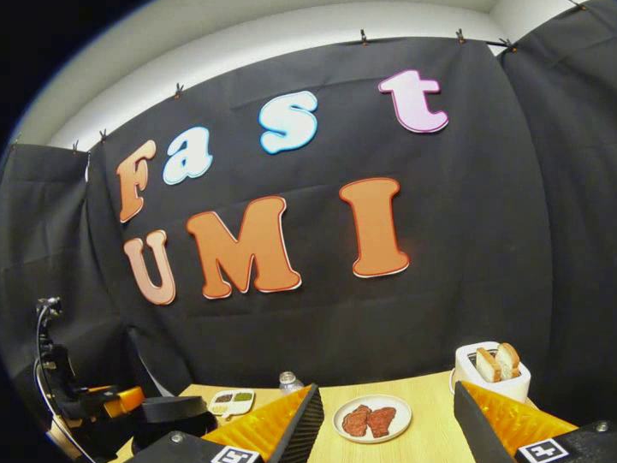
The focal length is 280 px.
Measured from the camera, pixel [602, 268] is 38.6 centimeters away.
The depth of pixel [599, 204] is 39.8 centimeters.
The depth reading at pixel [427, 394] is 56.6 centimeters.
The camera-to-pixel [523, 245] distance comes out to 64.0 centimeters.
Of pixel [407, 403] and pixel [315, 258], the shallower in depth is pixel [407, 403].
